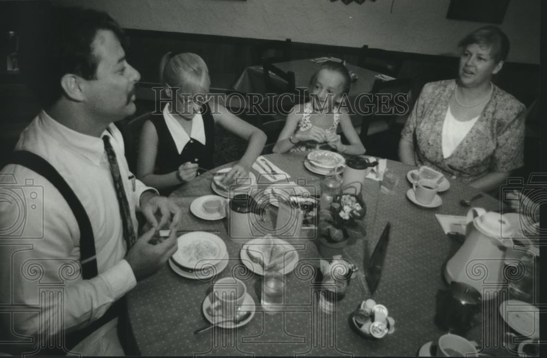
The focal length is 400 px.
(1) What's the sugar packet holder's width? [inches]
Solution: roughly 4.1 inches
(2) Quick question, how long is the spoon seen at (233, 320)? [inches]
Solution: roughly 5.7 inches
